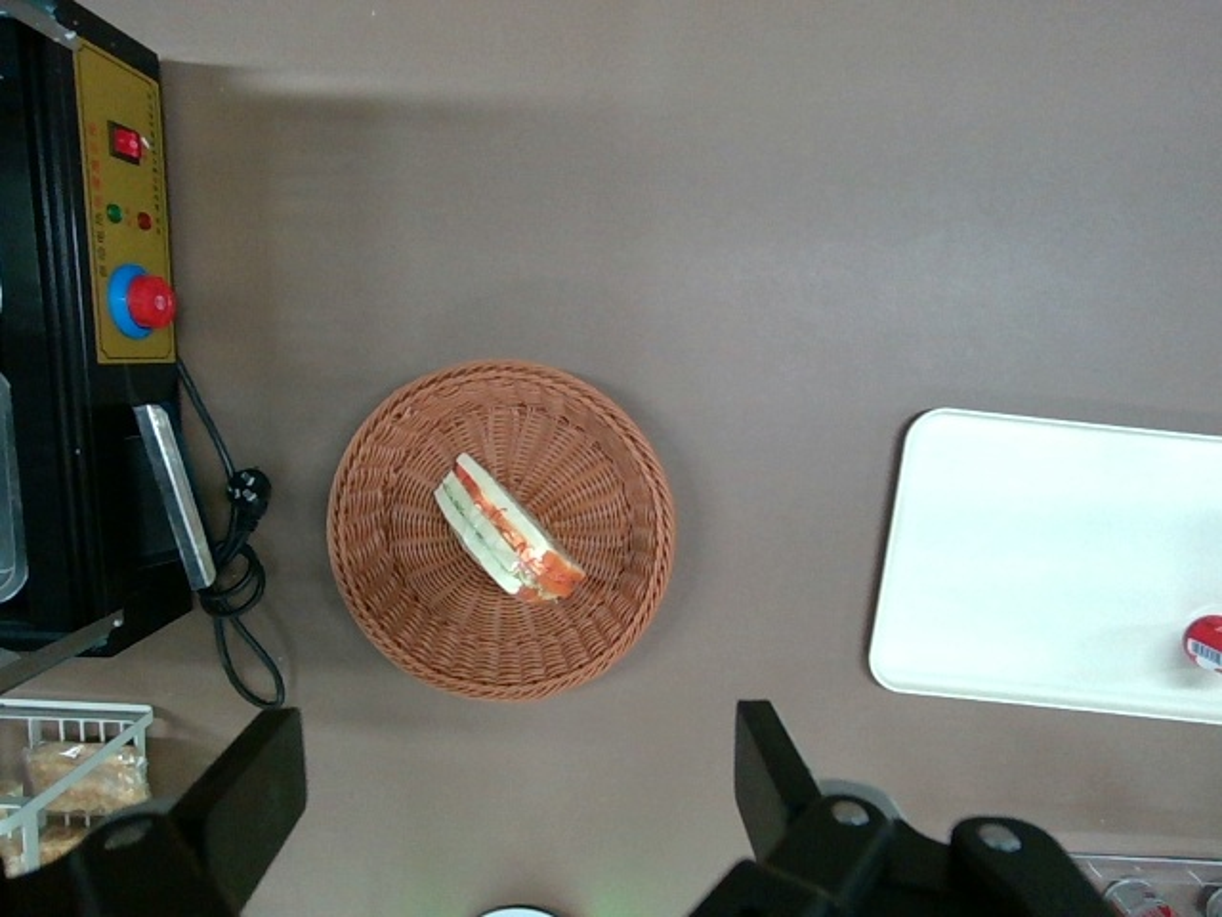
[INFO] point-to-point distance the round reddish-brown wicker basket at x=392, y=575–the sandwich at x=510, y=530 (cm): 16.0
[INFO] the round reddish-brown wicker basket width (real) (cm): 29.2
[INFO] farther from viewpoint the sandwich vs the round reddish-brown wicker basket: round reddish-brown wicker basket
